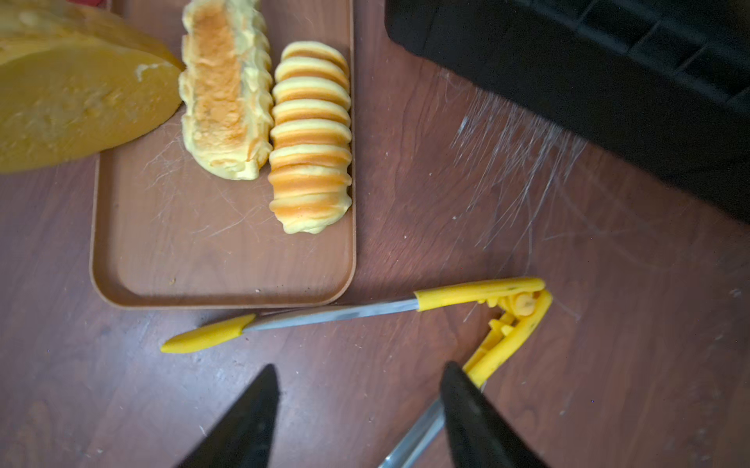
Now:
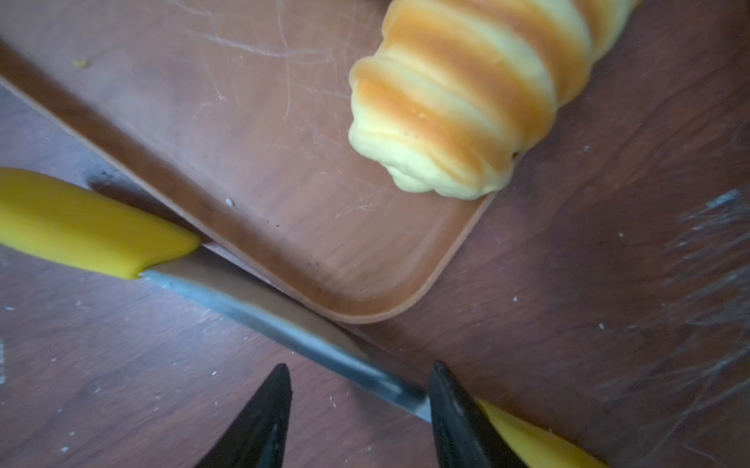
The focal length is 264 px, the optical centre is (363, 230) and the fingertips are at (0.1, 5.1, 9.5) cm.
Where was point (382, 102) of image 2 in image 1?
[285, 213]
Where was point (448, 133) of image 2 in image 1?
[311, 207]
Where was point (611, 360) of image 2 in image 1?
[472, 228]
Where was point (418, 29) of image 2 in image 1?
[280, 183]
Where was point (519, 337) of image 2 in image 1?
[420, 251]
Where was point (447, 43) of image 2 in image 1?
[290, 182]
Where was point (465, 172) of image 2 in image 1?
[330, 212]
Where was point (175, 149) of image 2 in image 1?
[224, 286]
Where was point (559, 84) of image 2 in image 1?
[335, 163]
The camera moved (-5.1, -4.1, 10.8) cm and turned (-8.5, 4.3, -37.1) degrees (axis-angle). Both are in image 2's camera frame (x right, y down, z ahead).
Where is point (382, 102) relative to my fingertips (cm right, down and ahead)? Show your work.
In image 1: (285, 213)
Lens distortion: small
Corrected for the turn = (285, 213) rotated by (8.5, -4.3, 37.1) degrees = (302, 122)
Shift in x = 302 − 382 = -80 px
Pixels from centre = 302 − 363 = -61 px
Depth = (focal length × move right − pixels from centre × move ahead) ÷ shift = (264 × (-5.1) − (-61) × 10.8) ÷ (-80) = (-1346.4 − (-658.8)) ÷ (-80) = -687.6 ÷ (-80) = 8.6 cm
Right of the camera ≈ 0.6 cm
Down from the camera ≈ -3.9 cm
Offset = (right, down, depth) − fingertips = (0.6, -3.9, 8.6) − (0.1, 5.1, 9.5) = (0.5, -9.0, -0.9) cm
Would the fingertips close on that exact spot? no
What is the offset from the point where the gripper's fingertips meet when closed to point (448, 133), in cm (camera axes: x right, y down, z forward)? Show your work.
In image 1: (311, 207)
Lens distortion: small
Corrected for the turn = (311, 207) rotated by (8.5, -4.3, 37.1) degrees = (328, 134)
Shift in x = 328 − 448 = -120 px
Pixels from centre = 328 − 363 = -35 px
Depth = (focal length × move right − pixels from centre × move ahead) ÷ shift = (264 × (-5.1) − (-35) × 10.8) ÷ (-120) = (-1346.4 − (-378)) ÷ (-120) = -968.4 ÷ (-120) = 8.1 cm
Right of the camera ≈ 2.6 cm
Down from the camera ≈ -2.8 cm
Offset = (right, down, depth) − fingertips = (2.6, -2.8, 8.1) − (0.1, 5.1, 9.5) = (2.5, -7.9, -1.4) cm
Would the fingertips close on that exact spot? no
